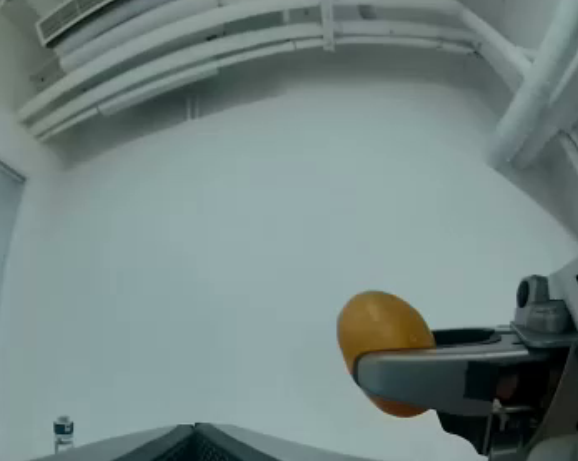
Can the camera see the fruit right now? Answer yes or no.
yes

